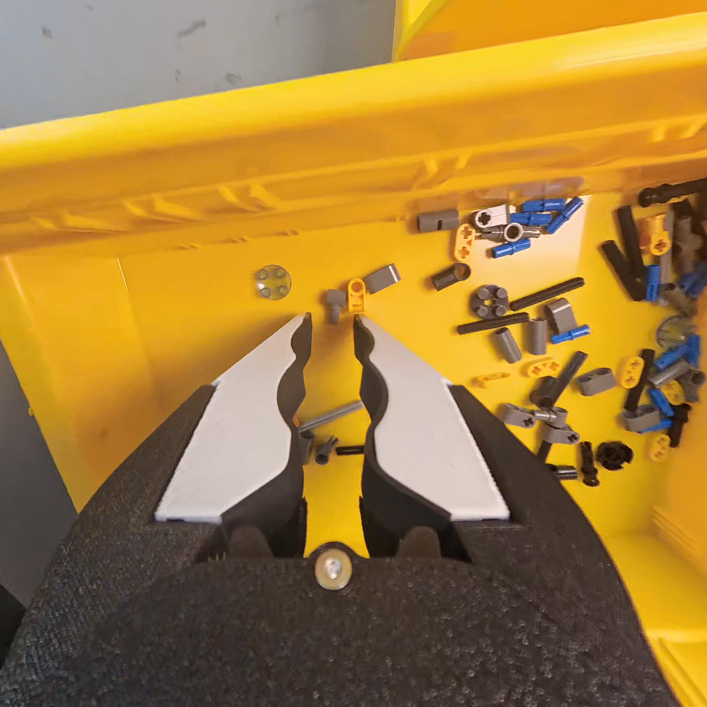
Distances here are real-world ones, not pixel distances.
[request] Say how far the spot at pixel x=580, y=486 is from the spot at pixel x=703, y=383.
[reply] 0.074m
[request] Could you estimate how far the spot at pixel x=580, y=486 is from the camera?
[reply] 0.189m
[request] How far into the scene is the spot at pixel x=302, y=424, counting from the camera?
[reply] 0.172m
[request] How far from the camera would you say the spot at pixel x=105, y=95 is?
[reply] 0.132m
[request] How far would I have to move to get from the spot at pixel x=105, y=95 to the spot at pixel x=686, y=162 in a straight line?
[reply] 0.212m
[request] Determine whether the spot at pixel x=379, y=206 or the spot at pixel x=703, y=383 is closer to the camera.
[reply] the spot at pixel x=379, y=206
[request] Next, the distance between the spot at pixel x=591, y=420 and the spot at pixel x=379, y=206.
[reply] 0.151m
[request] Which is at a greater distance from the camera, the spot at pixel x=591, y=420 or the spot at pixel x=686, y=162?
[reply] the spot at pixel x=591, y=420
